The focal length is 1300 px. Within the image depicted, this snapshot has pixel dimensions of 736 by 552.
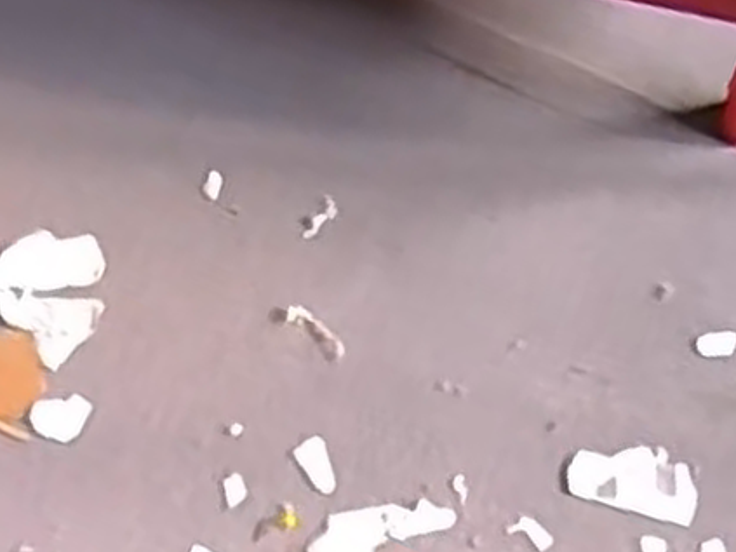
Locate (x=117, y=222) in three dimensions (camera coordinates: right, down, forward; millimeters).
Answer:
(-256, -55, 1336)

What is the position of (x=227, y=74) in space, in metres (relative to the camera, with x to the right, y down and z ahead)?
(-0.155, -0.222, 1.431)

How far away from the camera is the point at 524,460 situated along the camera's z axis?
1243mm

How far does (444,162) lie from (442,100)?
76 millimetres

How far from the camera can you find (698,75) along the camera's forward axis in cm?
135.2

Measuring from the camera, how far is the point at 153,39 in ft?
4.797

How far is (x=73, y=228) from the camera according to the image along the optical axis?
133.4 centimetres

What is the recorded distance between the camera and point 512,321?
4.225 feet

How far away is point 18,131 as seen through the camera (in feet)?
4.592

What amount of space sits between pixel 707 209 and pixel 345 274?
372 millimetres

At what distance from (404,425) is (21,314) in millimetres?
396

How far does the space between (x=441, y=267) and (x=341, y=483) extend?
0.240 meters

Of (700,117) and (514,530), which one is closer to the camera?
(514,530)

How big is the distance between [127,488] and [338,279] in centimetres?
28.9

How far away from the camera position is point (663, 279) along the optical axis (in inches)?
51.29

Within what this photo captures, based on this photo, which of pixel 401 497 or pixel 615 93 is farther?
pixel 615 93

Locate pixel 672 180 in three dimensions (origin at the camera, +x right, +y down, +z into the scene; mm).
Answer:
(312, -98, 1328)

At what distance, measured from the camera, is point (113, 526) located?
1.232 m

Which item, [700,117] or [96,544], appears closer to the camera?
[96,544]

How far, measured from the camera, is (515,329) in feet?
4.213
